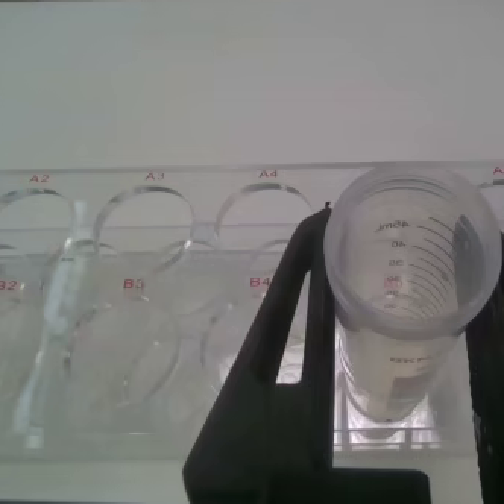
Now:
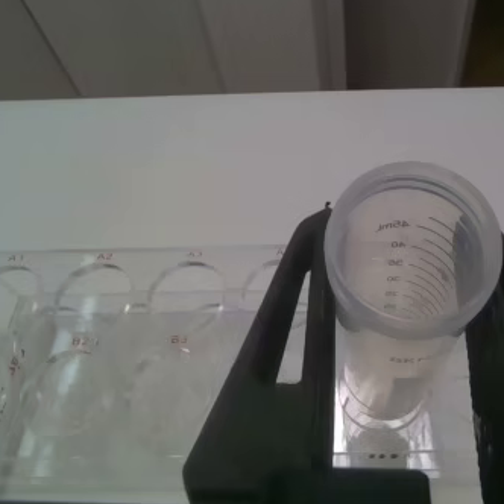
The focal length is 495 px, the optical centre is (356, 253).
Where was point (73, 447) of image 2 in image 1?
[2, 418]
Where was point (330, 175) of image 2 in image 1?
[326, 93]
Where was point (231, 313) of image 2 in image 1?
[201, 253]
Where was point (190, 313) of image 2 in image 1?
[149, 251]
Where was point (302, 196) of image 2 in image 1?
[294, 117]
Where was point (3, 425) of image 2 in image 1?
out of view
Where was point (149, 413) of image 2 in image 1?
[97, 377]
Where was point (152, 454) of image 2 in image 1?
[103, 427]
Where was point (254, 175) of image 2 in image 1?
[236, 92]
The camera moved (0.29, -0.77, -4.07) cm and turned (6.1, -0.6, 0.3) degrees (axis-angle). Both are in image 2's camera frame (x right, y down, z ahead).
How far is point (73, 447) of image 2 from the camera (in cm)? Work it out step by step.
In image 1: (2, 418)
Lens distortion: too large to triangulate
Depth by eye: about 16.9 cm
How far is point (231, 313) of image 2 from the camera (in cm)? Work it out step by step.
In image 1: (201, 253)
Lens distortion: small
Corrected for the turn = (201, 253) rotated by (-6.1, 0.6, -0.3) degrees = (206, 307)
Disparity in x = 206 - 231 = -25 px
Pixels from centre = 206 - 356 = -150 px
Depth = (focal length * move right - pixels from centre * move ahead) / disparity = (495 * 0.29 - (-150) * (-4.07)) / (-25) = (143.55 - 610.5) / (-25) = -466.95 / (-25) = 18.7 cm
